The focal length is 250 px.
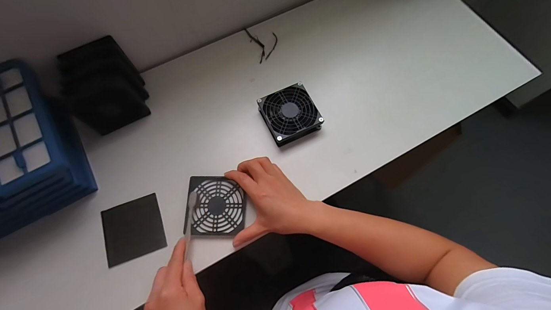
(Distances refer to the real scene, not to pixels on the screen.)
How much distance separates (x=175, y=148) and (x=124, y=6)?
267 mm

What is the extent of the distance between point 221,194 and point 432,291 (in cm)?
31.6

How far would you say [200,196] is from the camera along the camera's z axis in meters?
0.425

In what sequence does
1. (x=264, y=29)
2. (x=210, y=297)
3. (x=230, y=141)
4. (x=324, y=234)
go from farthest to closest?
(x=210, y=297)
(x=264, y=29)
(x=230, y=141)
(x=324, y=234)

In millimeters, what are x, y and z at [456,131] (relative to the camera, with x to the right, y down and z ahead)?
(421, -56, 581)

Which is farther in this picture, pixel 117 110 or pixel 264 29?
pixel 264 29

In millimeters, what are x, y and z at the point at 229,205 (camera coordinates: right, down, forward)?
(-78, 85, 421)

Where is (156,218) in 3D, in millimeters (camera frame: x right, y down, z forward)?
(-197, 105, 414)

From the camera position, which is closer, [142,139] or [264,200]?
[264,200]

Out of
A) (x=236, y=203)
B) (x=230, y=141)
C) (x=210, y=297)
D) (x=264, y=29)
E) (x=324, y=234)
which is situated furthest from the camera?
(x=210, y=297)

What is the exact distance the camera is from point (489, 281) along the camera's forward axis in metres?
0.261

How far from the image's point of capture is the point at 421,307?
0.820 ft

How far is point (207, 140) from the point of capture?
469 millimetres

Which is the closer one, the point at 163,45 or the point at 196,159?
the point at 196,159

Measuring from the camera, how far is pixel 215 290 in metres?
0.617

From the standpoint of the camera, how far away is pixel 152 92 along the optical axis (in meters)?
0.494

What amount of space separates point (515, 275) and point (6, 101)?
681 millimetres

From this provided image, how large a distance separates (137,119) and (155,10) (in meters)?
0.209

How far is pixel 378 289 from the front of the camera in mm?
283

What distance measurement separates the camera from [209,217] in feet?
1.364

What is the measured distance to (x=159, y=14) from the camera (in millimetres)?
476

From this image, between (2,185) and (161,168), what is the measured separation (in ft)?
0.636

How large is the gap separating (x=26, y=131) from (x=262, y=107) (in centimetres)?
35.0
